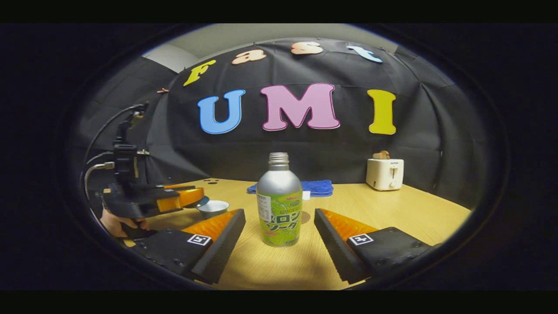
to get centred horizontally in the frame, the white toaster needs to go left.
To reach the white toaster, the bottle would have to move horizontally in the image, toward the right.
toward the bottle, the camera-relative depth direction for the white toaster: closer
